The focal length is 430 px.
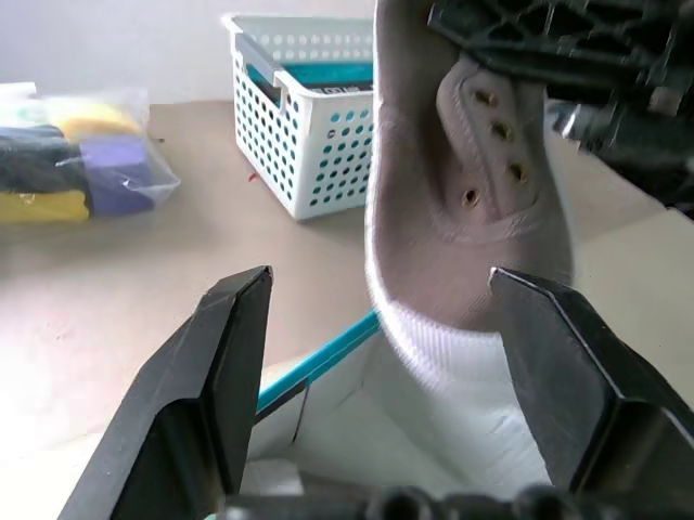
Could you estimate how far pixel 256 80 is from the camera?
38.3 centimetres

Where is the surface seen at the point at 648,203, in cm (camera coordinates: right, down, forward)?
(36.5, -7.1, 50.7)

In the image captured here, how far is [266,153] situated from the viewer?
40.8 centimetres

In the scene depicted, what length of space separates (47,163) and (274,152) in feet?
0.58

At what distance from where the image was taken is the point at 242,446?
7.5 centimetres

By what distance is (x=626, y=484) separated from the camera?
0.06 meters

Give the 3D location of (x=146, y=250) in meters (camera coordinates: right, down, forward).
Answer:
(-0.164, -0.009, 0.347)

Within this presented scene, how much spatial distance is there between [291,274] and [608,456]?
0.31 m

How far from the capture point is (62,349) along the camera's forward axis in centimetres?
27.2

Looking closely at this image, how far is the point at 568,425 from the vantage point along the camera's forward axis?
0.231ft

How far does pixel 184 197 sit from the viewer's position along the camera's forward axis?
0.40 meters

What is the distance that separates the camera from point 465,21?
0.12 meters

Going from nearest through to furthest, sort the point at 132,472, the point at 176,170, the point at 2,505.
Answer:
1. the point at 132,472
2. the point at 2,505
3. the point at 176,170

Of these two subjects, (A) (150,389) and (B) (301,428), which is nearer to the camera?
(A) (150,389)

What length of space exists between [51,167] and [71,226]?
0.06 meters

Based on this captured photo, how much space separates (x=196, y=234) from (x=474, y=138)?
30.0 centimetres

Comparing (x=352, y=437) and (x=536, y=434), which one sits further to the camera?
(x=352, y=437)

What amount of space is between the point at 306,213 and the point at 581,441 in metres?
0.35

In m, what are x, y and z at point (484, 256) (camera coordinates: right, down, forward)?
(0.039, -0.001, 0.120)

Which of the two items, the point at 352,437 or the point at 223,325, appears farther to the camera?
the point at 352,437

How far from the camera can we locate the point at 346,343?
0.22 m

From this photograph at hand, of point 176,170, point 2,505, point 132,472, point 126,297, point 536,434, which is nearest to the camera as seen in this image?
point 132,472

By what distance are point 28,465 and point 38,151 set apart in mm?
212
